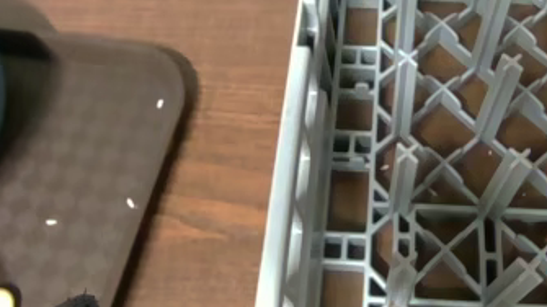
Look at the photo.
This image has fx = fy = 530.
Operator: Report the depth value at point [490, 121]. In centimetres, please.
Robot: 30.0 cm
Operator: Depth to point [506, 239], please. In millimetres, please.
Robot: 289 mm
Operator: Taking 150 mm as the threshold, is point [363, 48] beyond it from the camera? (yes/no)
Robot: yes
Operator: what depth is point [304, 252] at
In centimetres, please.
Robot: 26.2 cm
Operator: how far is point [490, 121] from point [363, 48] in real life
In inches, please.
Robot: 4.1 in
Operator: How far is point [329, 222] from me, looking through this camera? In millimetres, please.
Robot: 320 mm
